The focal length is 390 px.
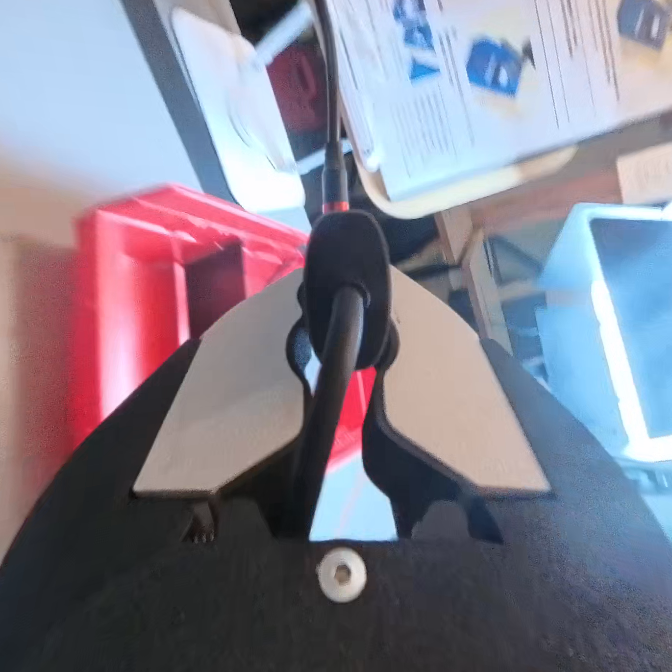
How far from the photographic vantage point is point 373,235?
0.081 m

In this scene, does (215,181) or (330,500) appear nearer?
(215,181)

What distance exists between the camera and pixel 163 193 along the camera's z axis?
0.237m

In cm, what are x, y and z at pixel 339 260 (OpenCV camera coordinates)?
(0.1, -1.6, 7.9)

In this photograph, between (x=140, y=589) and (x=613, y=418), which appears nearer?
(x=140, y=589)

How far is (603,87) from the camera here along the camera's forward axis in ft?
1.223

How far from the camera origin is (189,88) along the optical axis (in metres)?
0.403

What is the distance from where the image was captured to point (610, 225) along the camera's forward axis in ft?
1.021

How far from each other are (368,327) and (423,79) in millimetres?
397

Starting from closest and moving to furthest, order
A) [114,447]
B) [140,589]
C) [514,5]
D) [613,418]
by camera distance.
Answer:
[140,589] < [114,447] < [514,5] < [613,418]

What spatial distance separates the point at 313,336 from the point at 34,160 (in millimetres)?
297

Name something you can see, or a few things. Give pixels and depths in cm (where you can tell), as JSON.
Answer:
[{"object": "small black hub", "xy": [345, 255], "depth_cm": 7.9}, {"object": "red bin", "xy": [127, 285]}, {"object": "orange ring", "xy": [343, 207]}]

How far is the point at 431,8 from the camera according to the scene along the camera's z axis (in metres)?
0.353

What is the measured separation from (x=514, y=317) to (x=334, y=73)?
248.3 cm

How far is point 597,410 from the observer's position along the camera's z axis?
531mm

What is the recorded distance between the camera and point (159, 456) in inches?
2.80

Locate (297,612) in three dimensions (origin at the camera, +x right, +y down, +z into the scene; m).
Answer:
(-0.004, 0.032, 0.050)

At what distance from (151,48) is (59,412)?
1.136ft
